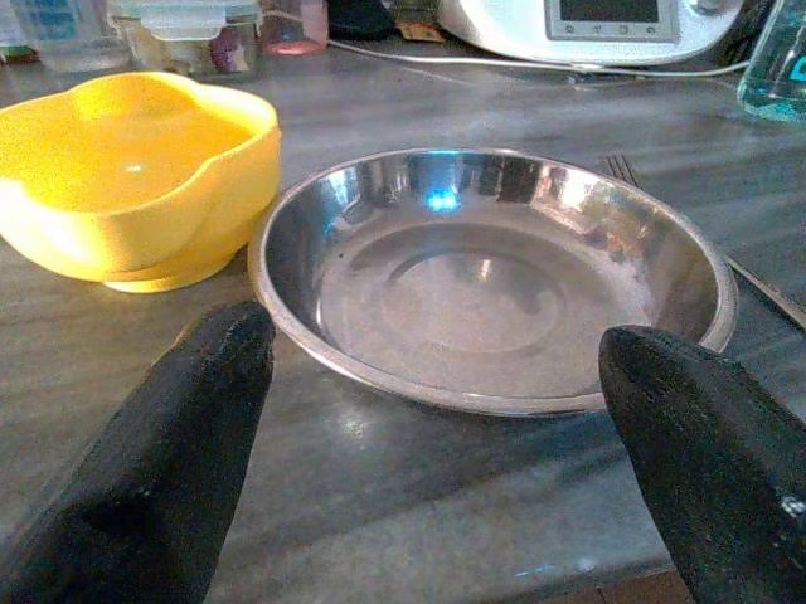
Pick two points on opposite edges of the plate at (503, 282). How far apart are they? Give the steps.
True span ≈ 15.3 cm
Edges: (253, 279), (735, 286)
Apparent span = sqrt((735 - 253)^2 + (286 - 279)^2) = 482 px
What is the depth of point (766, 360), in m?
0.17
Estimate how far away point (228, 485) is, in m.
0.08
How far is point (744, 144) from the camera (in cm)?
35.5
